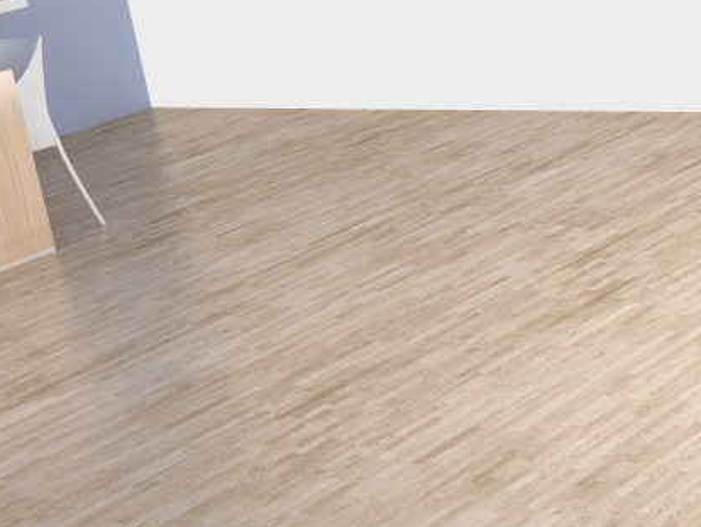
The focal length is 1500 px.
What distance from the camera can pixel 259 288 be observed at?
4.80m

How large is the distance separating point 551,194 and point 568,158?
483 mm

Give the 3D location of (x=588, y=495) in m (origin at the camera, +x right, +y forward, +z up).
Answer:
(0.47, 2.98, -0.45)

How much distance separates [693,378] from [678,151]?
213 cm

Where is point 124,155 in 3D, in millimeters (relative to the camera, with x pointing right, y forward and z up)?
(-1120, 7523, 543)

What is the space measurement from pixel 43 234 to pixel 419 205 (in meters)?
1.47

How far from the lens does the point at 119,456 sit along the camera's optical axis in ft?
12.1

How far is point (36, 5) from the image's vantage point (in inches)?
326

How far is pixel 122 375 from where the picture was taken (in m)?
4.27

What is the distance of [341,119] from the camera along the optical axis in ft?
23.9

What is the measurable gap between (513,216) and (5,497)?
2065 millimetres

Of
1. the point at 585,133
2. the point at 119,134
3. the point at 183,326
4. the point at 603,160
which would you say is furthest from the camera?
the point at 119,134

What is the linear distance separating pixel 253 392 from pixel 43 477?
565 millimetres

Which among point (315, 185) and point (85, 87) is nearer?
point (315, 185)

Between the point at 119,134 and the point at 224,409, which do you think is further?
the point at 119,134

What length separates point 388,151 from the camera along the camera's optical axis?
20.9 ft

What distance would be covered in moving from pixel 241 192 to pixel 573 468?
10.8 feet

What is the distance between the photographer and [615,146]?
5.66 metres

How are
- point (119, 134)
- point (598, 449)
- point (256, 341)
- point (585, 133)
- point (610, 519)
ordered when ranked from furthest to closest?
point (119, 134)
point (585, 133)
point (256, 341)
point (598, 449)
point (610, 519)

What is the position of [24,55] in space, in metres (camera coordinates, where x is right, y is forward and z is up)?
(-1.32, 6.12, 0.85)

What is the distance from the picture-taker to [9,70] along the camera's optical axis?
5646mm

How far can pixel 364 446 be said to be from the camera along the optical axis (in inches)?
135

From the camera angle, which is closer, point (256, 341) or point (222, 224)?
point (256, 341)
